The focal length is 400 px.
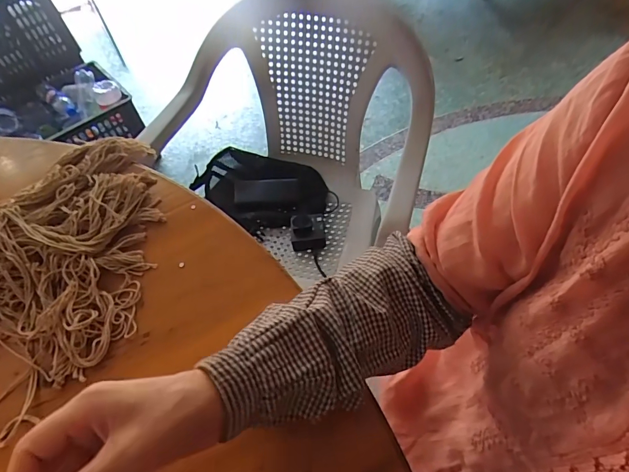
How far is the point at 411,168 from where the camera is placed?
0.66 m

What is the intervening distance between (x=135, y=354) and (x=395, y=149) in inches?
54.20

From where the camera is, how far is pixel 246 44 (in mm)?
831

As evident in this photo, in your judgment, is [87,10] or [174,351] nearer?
[174,351]

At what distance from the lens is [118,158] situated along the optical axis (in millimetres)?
516

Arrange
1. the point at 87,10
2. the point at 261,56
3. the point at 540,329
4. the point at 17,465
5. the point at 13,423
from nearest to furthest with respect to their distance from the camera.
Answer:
the point at 17,465
the point at 540,329
the point at 13,423
the point at 261,56
the point at 87,10

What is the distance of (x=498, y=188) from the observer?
29.9cm

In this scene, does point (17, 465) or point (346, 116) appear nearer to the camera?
point (17, 465)

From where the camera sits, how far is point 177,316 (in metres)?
0.40

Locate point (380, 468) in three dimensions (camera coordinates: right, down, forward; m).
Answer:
(0.052, 0.182, 0.320)

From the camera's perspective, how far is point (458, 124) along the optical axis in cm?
162.5

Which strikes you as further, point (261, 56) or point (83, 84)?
point (83, 84)

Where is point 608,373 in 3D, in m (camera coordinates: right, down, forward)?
(0.176, 0.082, 0.245)

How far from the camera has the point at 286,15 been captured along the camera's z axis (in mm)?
792

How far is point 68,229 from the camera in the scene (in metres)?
0.44

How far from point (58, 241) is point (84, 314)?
0.294ft

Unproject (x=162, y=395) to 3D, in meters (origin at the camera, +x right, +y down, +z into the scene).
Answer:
(-0.092, 0.097, 0.245)

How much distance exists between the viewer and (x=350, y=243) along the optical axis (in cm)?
87.7

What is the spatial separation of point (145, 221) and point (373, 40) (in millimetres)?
564

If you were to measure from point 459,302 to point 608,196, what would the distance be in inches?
6.26

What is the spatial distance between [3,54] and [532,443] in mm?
1767

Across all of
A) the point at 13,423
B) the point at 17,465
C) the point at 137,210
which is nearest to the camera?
the point at 17,465

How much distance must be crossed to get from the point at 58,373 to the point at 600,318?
430mm
